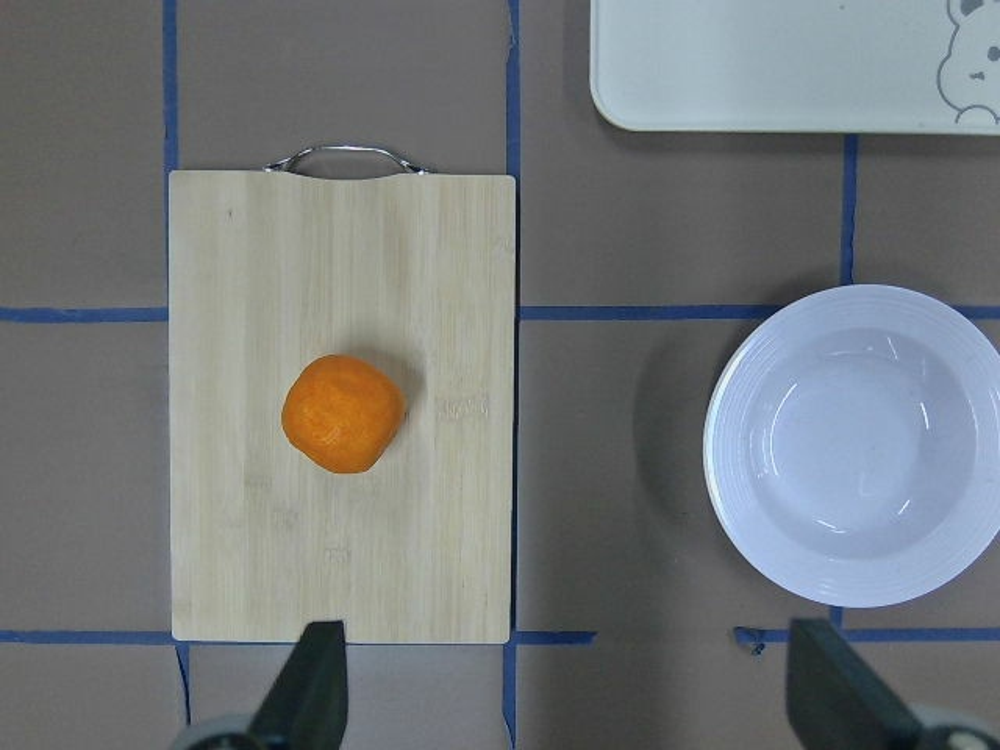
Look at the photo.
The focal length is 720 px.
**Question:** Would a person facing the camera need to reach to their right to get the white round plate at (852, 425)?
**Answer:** no

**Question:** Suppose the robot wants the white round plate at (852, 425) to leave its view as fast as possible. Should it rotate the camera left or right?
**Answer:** left

